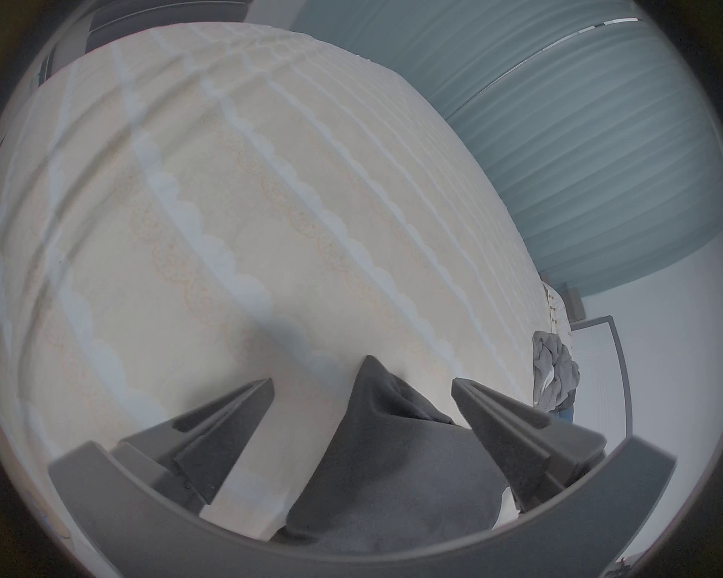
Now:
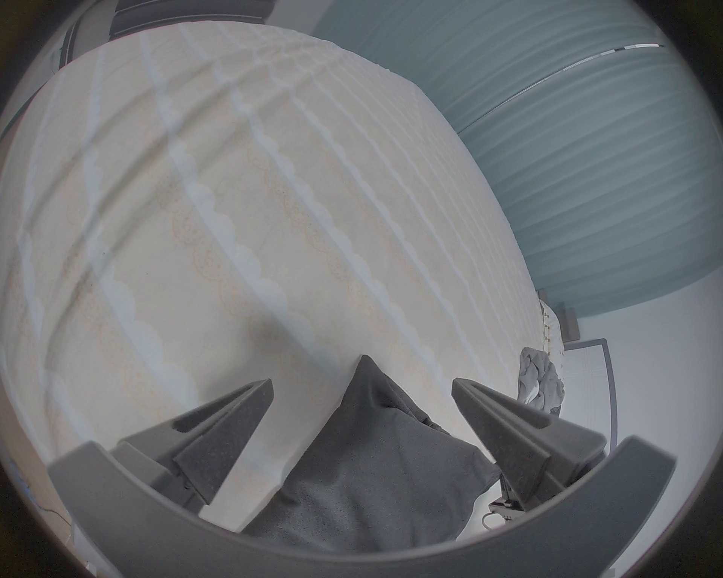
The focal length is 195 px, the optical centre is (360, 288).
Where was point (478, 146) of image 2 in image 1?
[468, 130]
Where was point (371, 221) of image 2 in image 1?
[367, 202]
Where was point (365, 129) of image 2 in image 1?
[351, 110]
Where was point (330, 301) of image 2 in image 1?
[326, 297]
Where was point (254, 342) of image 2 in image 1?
[232, 355]
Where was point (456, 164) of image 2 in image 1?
[449, 147]
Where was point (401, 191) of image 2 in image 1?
[397, 171]
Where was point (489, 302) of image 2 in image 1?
[499, 286]
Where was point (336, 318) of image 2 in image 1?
[334, 317]
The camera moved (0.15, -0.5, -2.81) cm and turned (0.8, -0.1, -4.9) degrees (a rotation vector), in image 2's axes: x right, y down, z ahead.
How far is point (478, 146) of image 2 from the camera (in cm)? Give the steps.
Same point in image 1: (468, 130)
Lens distortion: too large to triangulate
Depth by eye ≈ 95.8 cm
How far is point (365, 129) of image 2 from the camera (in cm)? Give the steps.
Same point in image 1: (351, 110)
Lens distortion: too large to triangulate
Depth by eye ≈ 23.9 cm
